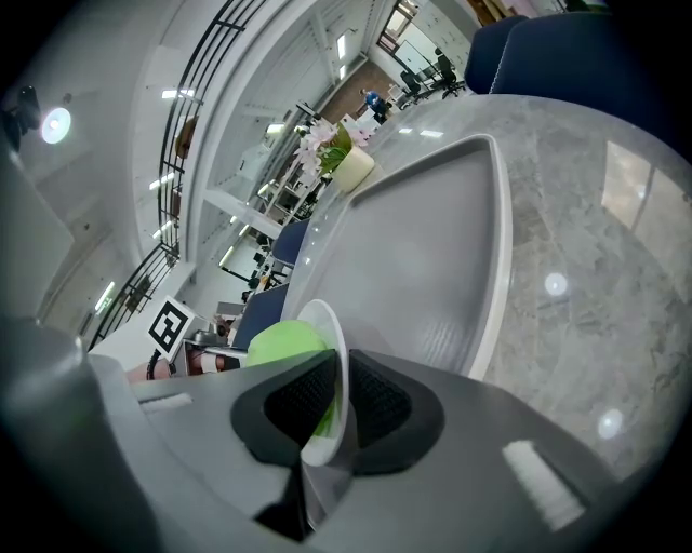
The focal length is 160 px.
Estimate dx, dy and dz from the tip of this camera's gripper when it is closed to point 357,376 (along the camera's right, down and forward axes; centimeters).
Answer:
(1.6, 1.2, -1.5)

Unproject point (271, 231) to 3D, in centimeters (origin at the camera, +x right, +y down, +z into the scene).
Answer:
(-143.8, -81.9, 312.6)

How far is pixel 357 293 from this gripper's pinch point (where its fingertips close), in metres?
0.10

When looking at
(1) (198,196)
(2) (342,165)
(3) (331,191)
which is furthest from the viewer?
(1) (198,196)

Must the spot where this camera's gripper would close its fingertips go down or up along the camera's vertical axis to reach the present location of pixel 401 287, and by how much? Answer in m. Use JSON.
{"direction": "up", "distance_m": 0.038}

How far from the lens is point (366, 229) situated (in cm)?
24.6

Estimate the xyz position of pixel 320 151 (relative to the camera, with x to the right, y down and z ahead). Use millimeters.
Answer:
(-55, -298, 350)

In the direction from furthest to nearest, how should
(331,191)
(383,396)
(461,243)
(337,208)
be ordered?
1. (331,191)
2. (337,208)
3. (461,243)
4. (383,396)

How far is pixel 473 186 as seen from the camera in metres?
0.12

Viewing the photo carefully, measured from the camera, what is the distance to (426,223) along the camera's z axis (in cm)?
15.1

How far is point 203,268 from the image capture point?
14.188 feet

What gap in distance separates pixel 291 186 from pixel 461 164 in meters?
3.14

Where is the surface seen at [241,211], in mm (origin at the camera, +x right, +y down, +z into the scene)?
(-1955, -1178, 2770)

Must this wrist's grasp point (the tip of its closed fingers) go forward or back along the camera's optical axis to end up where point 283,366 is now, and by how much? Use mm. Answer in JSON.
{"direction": "back", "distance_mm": 31}

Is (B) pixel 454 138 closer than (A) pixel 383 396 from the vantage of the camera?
No

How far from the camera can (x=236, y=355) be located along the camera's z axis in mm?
157

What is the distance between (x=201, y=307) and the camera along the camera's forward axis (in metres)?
3.94

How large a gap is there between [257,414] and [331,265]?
0.25 metres

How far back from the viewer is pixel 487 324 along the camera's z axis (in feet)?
0.22

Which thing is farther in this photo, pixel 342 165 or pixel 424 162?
pixel 342 165

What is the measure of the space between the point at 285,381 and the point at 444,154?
0.825ft

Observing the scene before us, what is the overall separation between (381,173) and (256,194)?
11.527ft

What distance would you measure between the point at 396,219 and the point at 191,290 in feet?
19.72

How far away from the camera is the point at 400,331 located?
12.6cm

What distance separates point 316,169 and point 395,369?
0.45 metres

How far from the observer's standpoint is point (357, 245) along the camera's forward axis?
0.25 meters

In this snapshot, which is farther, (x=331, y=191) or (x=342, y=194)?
(x=331, y=191)
